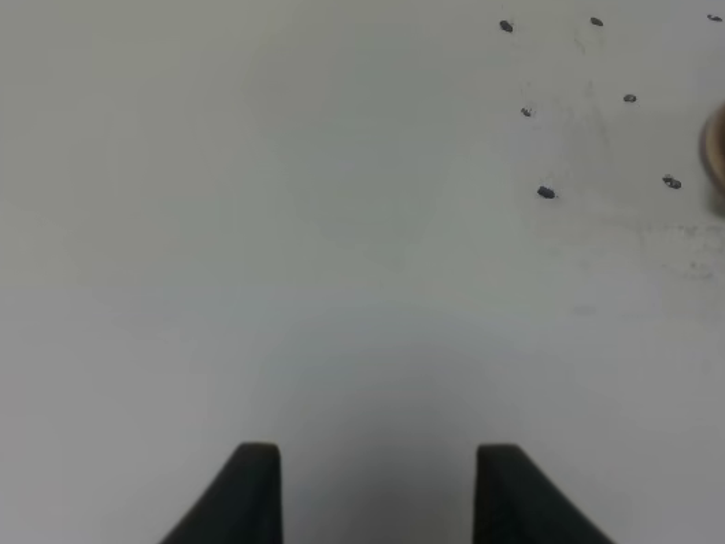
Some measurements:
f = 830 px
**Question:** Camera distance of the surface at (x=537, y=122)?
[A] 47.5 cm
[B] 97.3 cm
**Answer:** A

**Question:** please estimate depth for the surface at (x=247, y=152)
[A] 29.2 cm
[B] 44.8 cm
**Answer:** B

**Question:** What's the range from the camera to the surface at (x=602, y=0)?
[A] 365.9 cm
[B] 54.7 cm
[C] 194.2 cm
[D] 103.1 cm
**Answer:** B

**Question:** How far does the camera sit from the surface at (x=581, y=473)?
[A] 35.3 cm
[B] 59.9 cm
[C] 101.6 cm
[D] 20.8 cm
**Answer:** A

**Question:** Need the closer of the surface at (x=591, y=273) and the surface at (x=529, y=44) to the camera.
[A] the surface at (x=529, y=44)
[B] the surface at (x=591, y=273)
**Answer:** B

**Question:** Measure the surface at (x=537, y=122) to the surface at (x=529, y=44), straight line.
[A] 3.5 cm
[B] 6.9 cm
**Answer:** B

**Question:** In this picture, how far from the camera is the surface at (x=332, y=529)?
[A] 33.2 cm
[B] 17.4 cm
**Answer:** A

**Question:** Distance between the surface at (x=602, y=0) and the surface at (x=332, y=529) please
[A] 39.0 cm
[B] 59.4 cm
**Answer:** A

